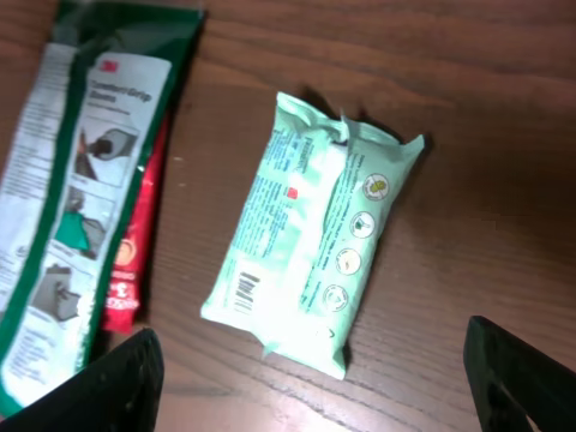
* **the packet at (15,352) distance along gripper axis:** 12.3 centimeters
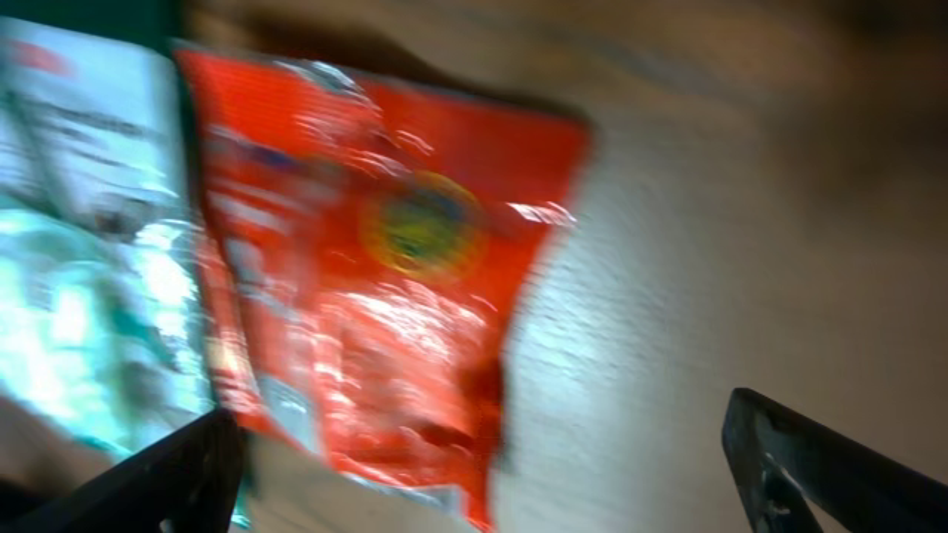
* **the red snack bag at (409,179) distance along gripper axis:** 5.4 centimeters
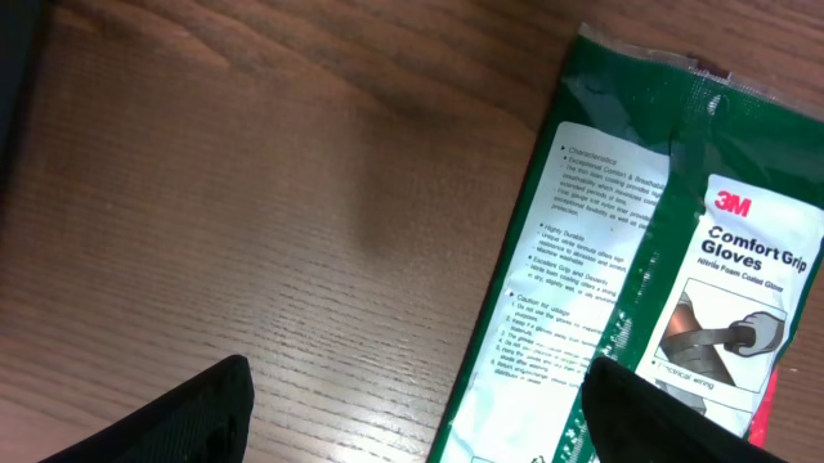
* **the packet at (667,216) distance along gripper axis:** 9.2 centimeters
